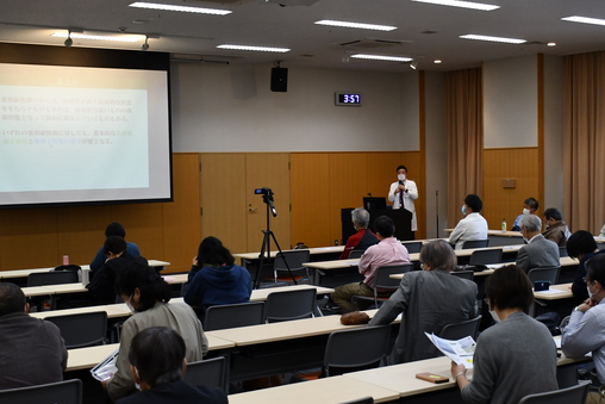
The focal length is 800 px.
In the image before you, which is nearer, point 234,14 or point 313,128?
point 234,14

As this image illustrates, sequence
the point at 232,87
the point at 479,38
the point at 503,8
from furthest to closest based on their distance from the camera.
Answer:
the point at 232,87
the point at 479,38
the point at 503,8

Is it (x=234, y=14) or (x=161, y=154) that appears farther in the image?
(x=161, y=154)

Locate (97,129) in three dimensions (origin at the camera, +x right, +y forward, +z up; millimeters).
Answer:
(-3081, 12135, 1090)

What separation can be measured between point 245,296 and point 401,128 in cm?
1096

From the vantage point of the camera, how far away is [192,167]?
13866mm

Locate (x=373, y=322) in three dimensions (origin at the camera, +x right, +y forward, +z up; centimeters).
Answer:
(43, 476, -72)

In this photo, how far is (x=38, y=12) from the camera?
9.48 m

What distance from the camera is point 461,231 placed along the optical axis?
32.4 ft

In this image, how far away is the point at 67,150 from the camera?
11961 millimetres

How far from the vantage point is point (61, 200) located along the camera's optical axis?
1201 cm

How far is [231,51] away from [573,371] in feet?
31.8

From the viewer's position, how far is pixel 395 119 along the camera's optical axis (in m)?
16.2

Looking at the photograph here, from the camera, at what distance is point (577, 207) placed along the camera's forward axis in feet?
44.9

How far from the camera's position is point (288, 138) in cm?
1487

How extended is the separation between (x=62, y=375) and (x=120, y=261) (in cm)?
224

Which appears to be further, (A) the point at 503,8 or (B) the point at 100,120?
(B) the point at 100,120

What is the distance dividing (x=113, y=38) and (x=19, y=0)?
2.73m

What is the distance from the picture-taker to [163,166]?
41.8ft

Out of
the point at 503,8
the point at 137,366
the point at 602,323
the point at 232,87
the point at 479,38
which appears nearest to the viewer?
the point at 137,366

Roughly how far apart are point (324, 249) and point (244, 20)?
3094 millimetres

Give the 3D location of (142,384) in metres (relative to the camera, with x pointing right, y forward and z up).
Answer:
(-0.56, 2.83, -0.64)

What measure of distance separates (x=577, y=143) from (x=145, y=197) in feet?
24.1
